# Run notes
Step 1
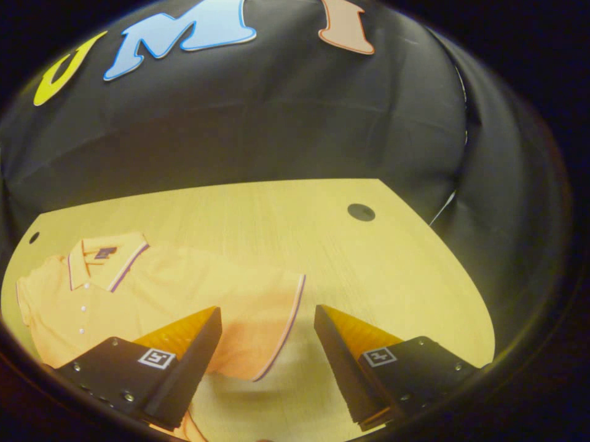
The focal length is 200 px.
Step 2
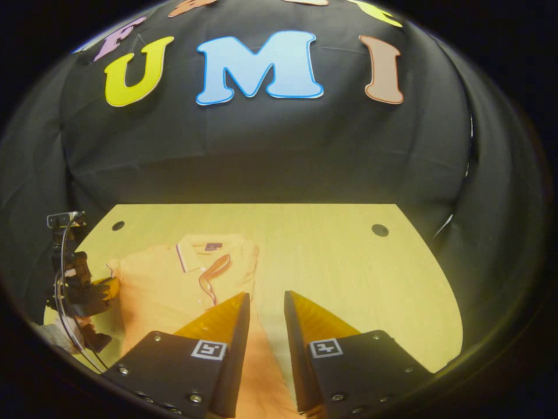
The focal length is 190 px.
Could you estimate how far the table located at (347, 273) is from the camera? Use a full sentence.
Measured from the camera, the table located at (347, 273) is 38.3 centimetres away.
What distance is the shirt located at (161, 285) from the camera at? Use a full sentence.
The range from the camera to the shirt located at (161, 285) is 33.4 centimetres.
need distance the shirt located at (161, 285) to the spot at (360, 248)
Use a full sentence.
The straight-line distance between the shirt located at (161, 285) and the spot at (360, 248) is 50.8 centimetres.
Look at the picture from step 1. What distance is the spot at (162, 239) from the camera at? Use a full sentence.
The camera sees the spot at (162, 239) at a depth of 27.9 centimetres.
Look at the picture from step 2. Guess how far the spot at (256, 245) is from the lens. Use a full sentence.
Measured from the camera, the spot at (256, 245) is 46.9 centimetres away.
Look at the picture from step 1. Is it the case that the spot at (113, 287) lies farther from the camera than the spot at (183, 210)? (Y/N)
N
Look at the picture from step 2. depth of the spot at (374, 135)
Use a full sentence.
The spot at (374, 135) appears at a camera distance of 51.2 centimetres.
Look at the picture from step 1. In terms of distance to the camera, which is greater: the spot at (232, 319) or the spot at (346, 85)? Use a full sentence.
Of the spot at (232, 319) and the spot at (346, 85), the one with the larger depth is the spot at (346, 85).
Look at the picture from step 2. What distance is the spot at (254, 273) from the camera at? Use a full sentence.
The range from the camera to the spot at (254, 273) is 39.0 centimetres.
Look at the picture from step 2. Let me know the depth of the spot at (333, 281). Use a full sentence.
The estimated depth of the spot at (333, 281) from the camera is 36.5 centimetres.
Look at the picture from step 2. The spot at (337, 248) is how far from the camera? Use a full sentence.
The spot at (337, 248) is at a depth of 45.8 centimetres.
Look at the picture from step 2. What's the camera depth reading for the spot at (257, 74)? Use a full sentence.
Measured from the camera, the spot at (257, 74) is 42.2 centimetres away.
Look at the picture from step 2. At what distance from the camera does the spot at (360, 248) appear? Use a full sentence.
Seen from the camera, the spot at (360, 248) lies at a depth of 45.1 centimetres.
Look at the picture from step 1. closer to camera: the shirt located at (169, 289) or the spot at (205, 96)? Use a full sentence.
Of the shirt located at (169, 289) and the spot at (205, 96), nearest the camera position is the shirt located at (169, 289).
